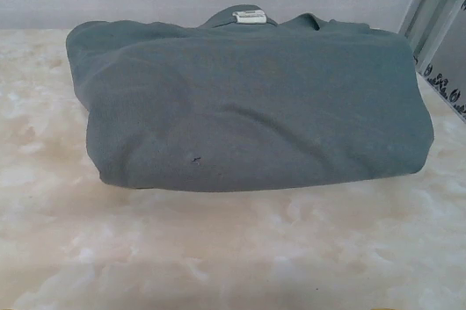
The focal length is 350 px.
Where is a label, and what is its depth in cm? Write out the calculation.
Pixel: (249, 17)
Edges: (234, 16), (265, 16)
Size in the image = 265 - 234 = 31 px
Actual size ≈ 2.7 cm
Depth = focal length × actual size / size in the image = 350 × 2.7 / 31 = 30.5 cm
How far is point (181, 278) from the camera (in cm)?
19.1
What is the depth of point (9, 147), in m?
0.260
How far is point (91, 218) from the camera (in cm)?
21.7
